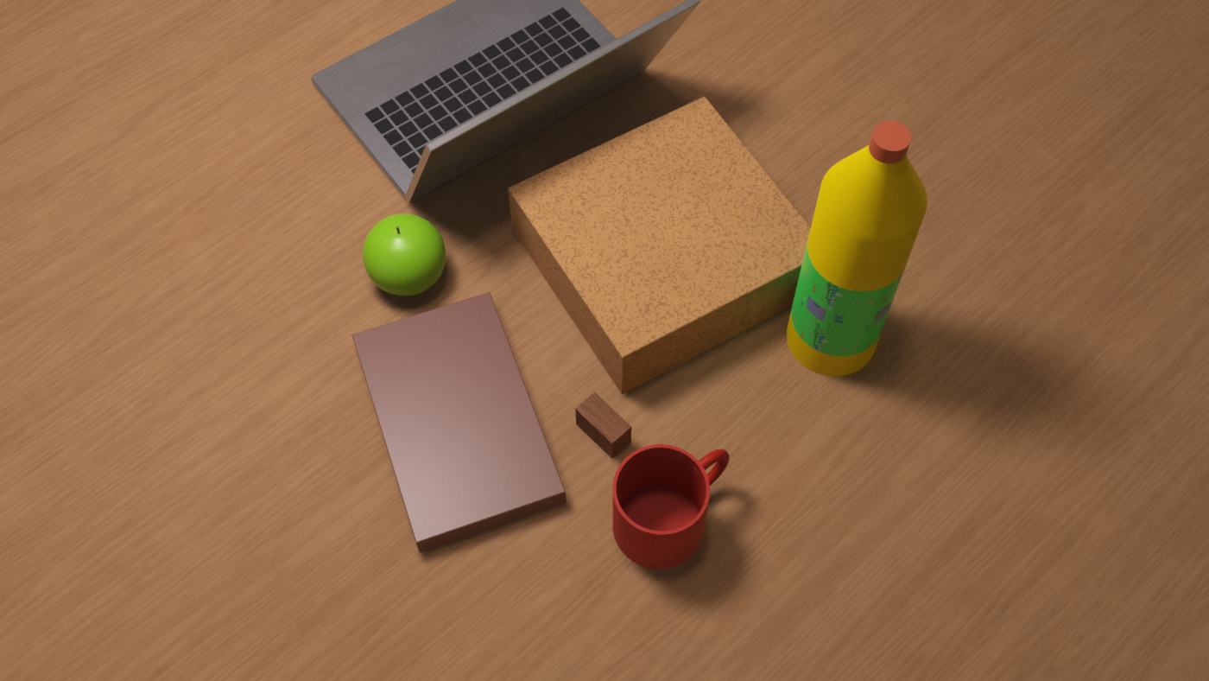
sensor-to-laptop near (476, 76) distance: 140 centimetres
range to the box near (457, 422): 117 centimetres
lens-to-mug near (662, 503) distance: 116 centimetres
pixel (410, 280) vs pixel (566, 43) closest: pixel (410, 280)
pixel (565, 235) camera depth: 122 centimetres
pixel (1145, 74) depth from viewpoint: 141 centimetres
